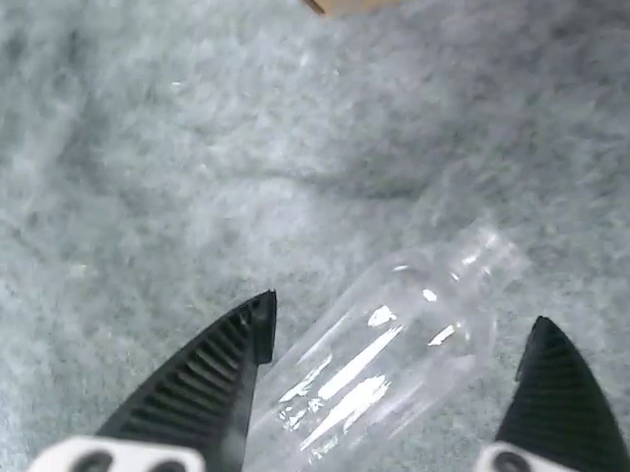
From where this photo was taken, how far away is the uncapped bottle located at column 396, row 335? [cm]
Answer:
15.4 centimeters
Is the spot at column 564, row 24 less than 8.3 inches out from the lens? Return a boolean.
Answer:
true
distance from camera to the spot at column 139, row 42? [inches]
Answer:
5.9 inches
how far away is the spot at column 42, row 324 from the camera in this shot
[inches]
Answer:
7.5 inches
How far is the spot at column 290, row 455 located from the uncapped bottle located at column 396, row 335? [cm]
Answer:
6.7 centimeters
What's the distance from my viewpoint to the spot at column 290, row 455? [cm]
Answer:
17.5 centimeters
